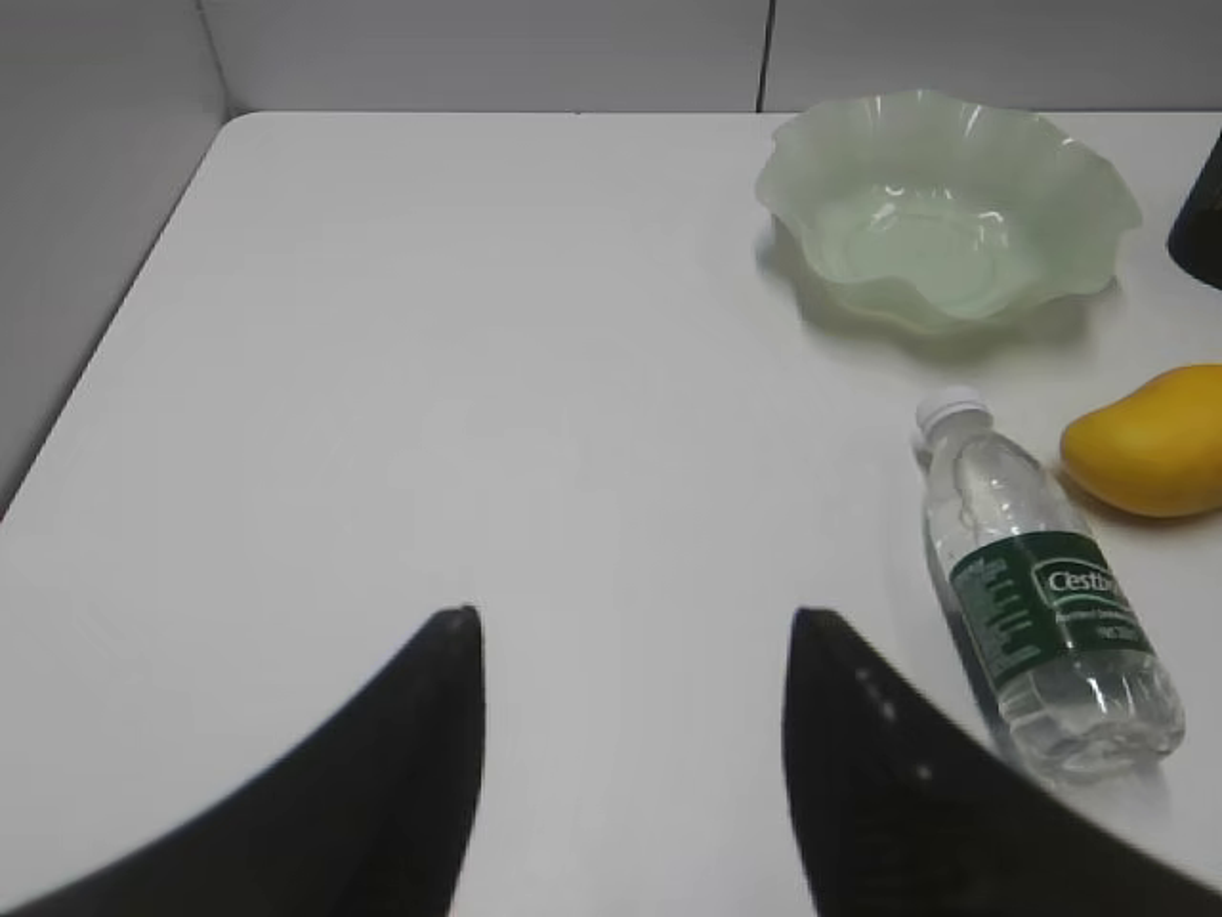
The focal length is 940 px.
1. Is the ruffled pale green translucent dish at (940, 211) or is the bottle at (1089, 702) the farther one from the camera?
The ruffled pale green translucent dish.
2. Is the bottle at (1089, 702) more than 0.9 inches wide, edge to edge? (Y/N)
Y.
3. Estimate how far the bottle at (1089, 702) lies from the ruffled pale green translucent dish at (940, 211) in the physical scene.
~14.4 inches.
4. How much length does the bottle at (1089, 702) have?
~6.8 inches.
